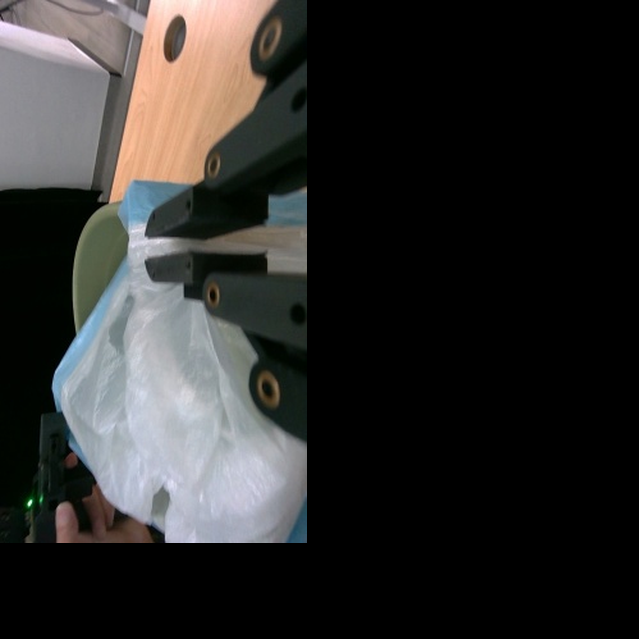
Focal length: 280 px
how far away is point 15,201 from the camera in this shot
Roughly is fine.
It's roughly 148cm from the lens.
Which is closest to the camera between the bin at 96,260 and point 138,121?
The bin at 96,260, I think.
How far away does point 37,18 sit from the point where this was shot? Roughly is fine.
I'd say 255cm.
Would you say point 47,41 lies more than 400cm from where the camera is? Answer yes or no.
No.
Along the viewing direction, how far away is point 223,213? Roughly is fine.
Its depth is about 8cm.
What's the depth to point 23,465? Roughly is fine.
It's 94cm away.
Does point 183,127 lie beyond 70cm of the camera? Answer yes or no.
No.
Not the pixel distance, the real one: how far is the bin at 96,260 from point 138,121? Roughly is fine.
That's roughly 34cm.
